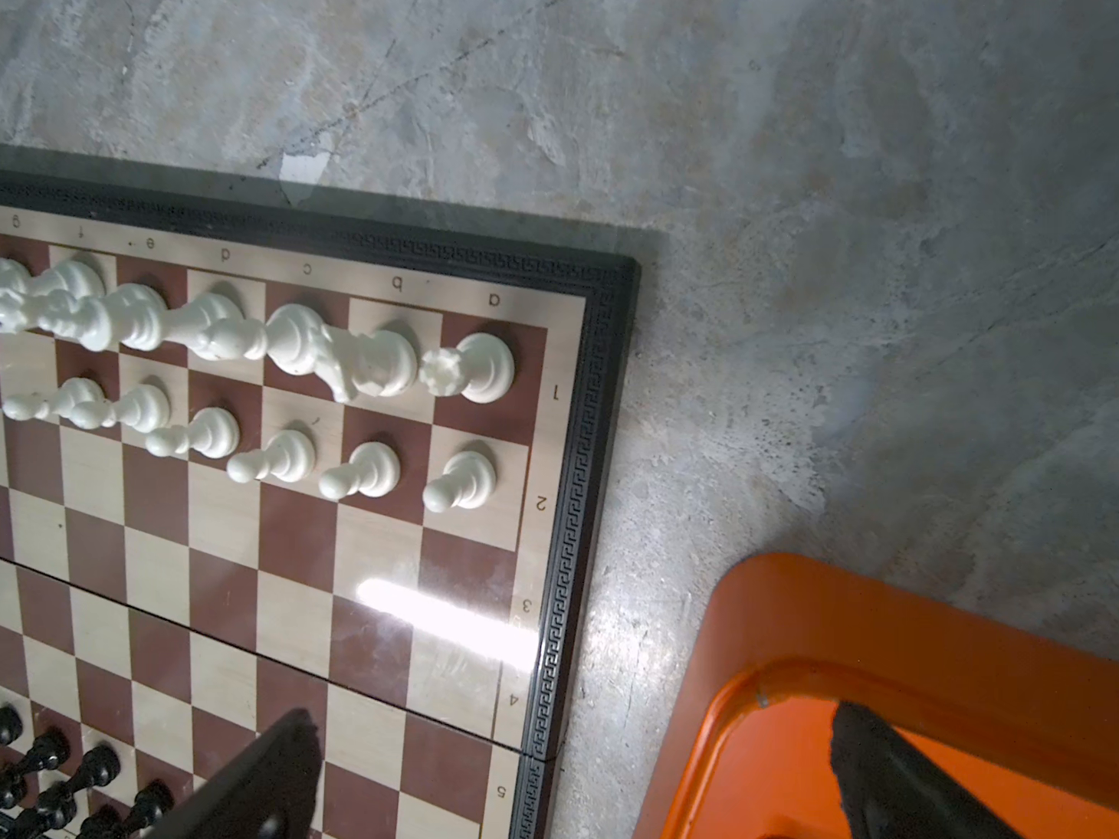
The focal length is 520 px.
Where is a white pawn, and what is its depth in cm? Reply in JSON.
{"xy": [369, 476], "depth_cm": 15.3}
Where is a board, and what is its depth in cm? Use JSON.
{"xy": [160, 613], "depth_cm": 19.9}
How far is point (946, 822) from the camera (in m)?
0.067
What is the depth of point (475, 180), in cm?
15.5
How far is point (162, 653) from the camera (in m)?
0.202
